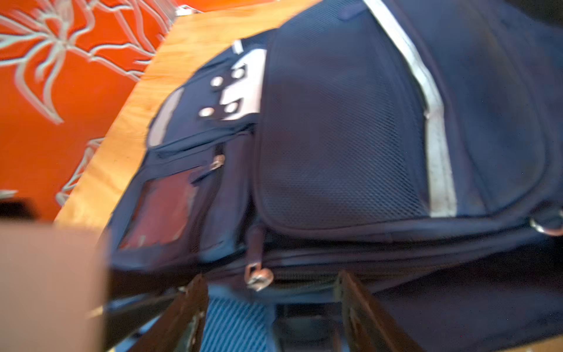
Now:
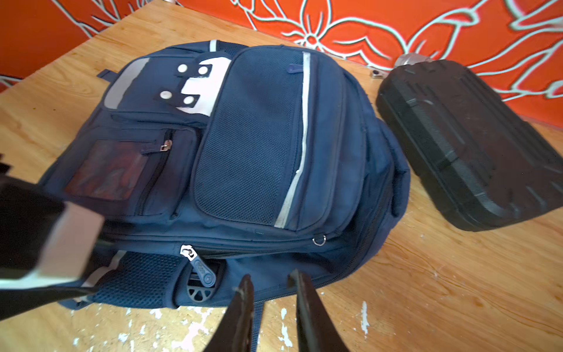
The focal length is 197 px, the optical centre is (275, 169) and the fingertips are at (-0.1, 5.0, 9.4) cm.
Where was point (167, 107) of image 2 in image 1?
[210, 123]
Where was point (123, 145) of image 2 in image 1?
[171, 178]
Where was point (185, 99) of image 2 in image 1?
[228, 108]
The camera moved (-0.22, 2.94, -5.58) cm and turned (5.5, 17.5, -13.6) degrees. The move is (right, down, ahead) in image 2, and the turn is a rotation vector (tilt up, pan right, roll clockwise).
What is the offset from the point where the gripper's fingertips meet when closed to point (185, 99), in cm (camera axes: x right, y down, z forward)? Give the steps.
In image 1: (228, 108)
Lens distortion: small
Without the rotation = (228, 108) rotated by (-5.5, -17.5, 13.6) degrees = (176, 105)
Shift in x = 176 - 185 = -9 px, too small to triangulate
Depth ≈ 27.6 cm
Right of the camera ≈ -12.5 cm
Down from the camera ≈ -9.2 cm
Offset = (right, down, depth) - fingertips = (-12.5, -9.2, 27.6) - (-0.1, 5.0, 9.4) = (-12.4, -14.2, 18.2) cm
If I closed now, would that point be between the fingertips? no
